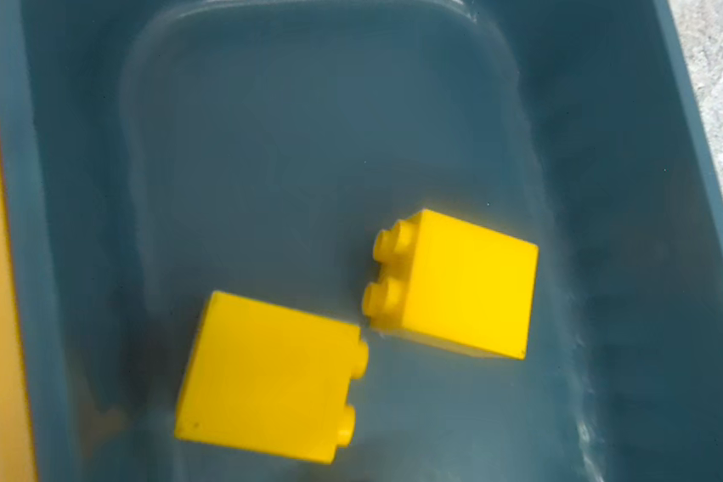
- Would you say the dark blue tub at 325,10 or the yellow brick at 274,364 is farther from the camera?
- The dark blue tub
